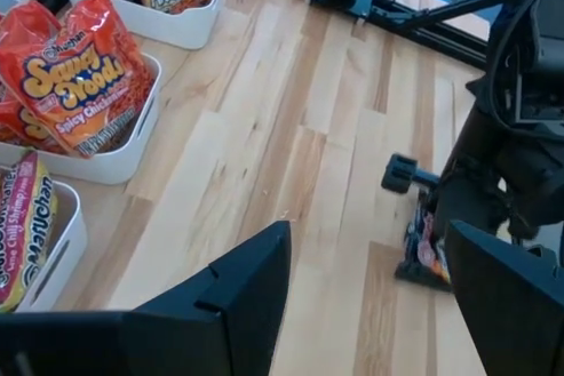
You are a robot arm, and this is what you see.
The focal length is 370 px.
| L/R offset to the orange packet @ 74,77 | 24.4 cm left. |
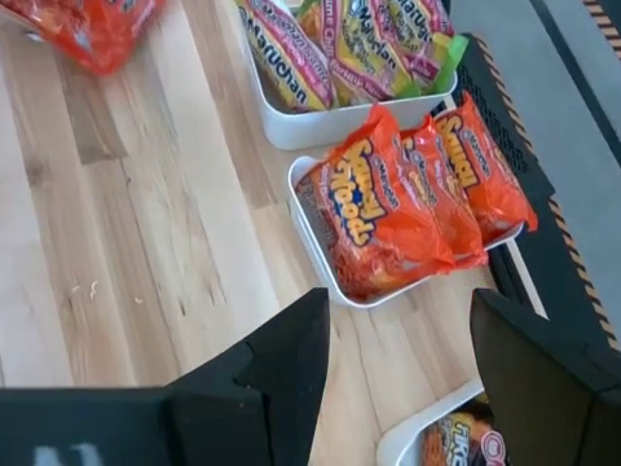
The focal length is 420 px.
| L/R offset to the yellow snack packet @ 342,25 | 3.2 cm left. |
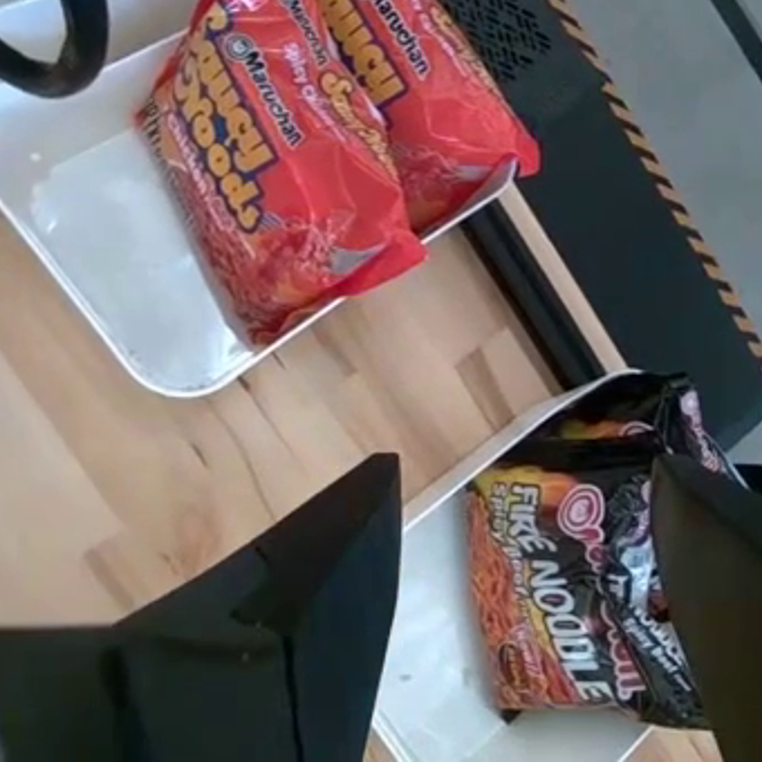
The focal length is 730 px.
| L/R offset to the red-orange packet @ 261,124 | 8.9 cm left. |
